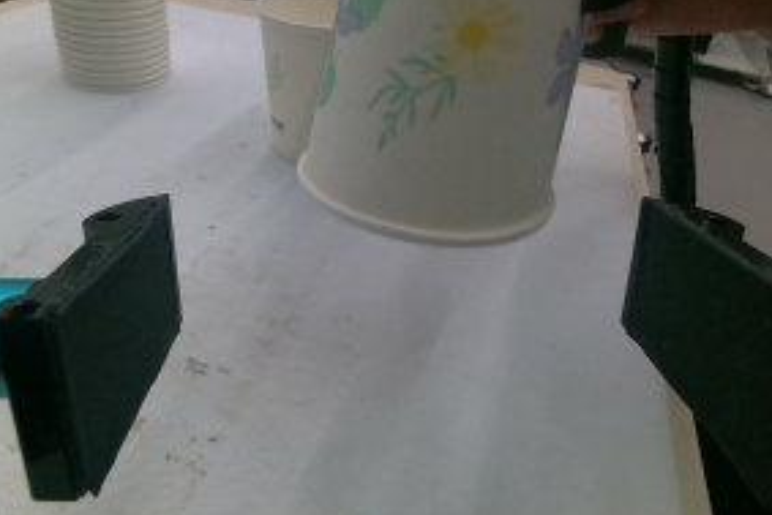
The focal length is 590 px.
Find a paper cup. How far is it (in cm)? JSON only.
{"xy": [448, 88], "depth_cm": 11.9}
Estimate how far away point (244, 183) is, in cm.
31.1
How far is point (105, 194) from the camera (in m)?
0.291
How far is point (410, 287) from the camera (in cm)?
25.6
